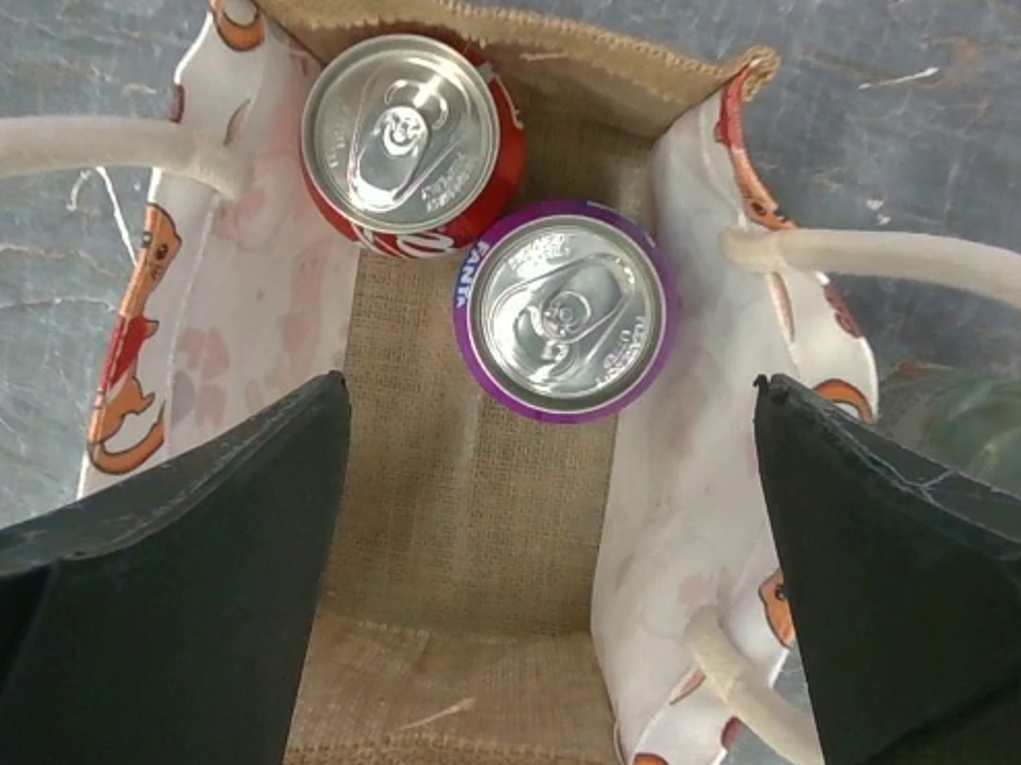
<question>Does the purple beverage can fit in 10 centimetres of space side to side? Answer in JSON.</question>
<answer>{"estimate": true}</answer>
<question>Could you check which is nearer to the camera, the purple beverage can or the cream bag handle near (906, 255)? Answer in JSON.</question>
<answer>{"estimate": "cream bag handle"}</answer>
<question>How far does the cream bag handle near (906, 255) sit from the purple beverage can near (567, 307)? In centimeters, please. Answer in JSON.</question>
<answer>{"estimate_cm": 8.8}</answer>
